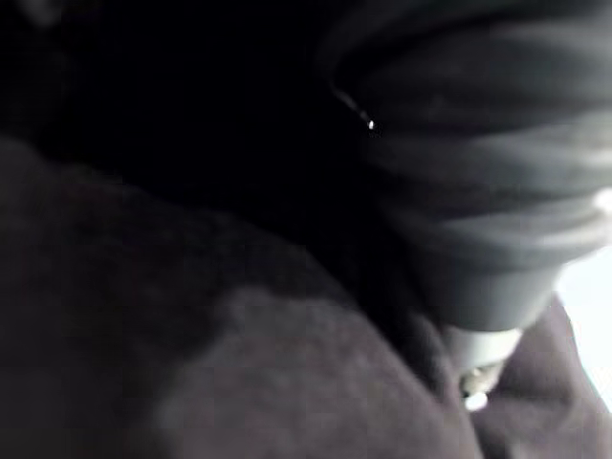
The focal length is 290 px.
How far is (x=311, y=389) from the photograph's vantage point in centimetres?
6.9

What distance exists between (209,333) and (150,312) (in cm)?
1.4

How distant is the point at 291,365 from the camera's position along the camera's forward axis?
7.1 cm

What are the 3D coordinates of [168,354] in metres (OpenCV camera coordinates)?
(-0.030, 0.024, 0.061)

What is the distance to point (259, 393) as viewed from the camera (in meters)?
0.06

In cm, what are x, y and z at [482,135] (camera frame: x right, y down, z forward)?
(3.7, -2.2, 6.3)

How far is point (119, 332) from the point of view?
6.0cm

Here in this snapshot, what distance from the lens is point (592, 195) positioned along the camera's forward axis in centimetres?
6.9

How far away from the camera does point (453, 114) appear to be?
6.2cm

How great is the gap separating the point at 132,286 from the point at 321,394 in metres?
0.05

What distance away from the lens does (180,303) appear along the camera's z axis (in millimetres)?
70

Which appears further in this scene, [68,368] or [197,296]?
[197,296]

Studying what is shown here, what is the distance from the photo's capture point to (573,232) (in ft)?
0.24

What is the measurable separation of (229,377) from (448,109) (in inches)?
2.92

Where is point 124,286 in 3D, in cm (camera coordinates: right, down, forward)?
(-4.5, 1.1, 6.9)

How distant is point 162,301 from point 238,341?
21 millimetres

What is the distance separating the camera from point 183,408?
2.16 inches

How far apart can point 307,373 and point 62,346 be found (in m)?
0.05
